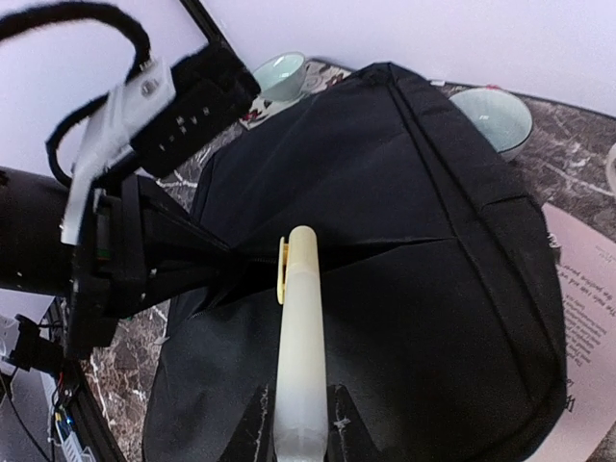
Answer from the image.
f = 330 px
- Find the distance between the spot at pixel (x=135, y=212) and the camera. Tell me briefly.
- Seen from the camera, the spot at pixel (x=135, y=212) lies at a depth of 13.4 centimetres.
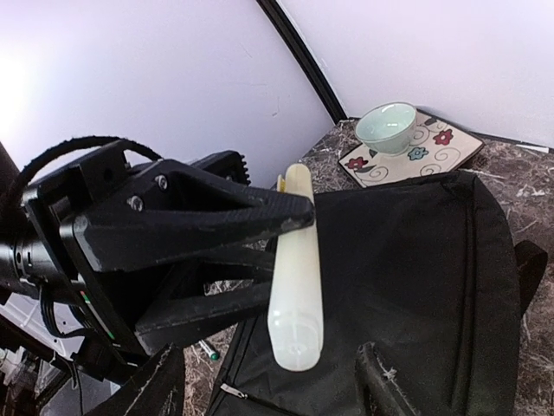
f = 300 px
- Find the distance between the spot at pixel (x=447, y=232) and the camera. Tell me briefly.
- Seen from the camera, the spot at pixel (x=447, y=232) lies at a depth of 28.0 centimetres.
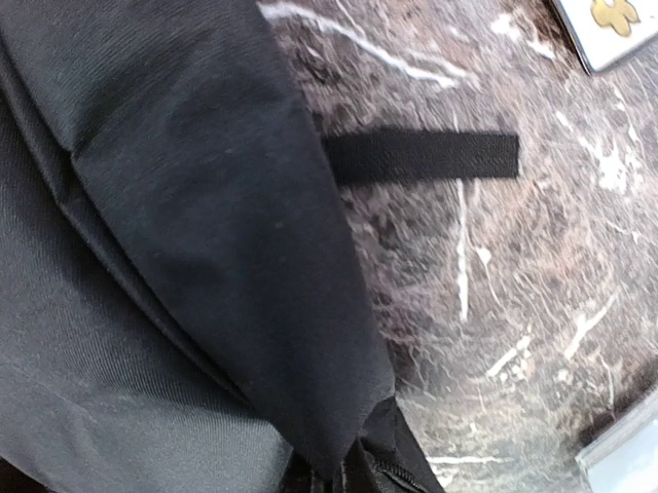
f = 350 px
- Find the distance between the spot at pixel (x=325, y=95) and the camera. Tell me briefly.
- Seen from the camera, the spot at pixel (x=325, y=95) lies at a depth of 15.2 centimetres.
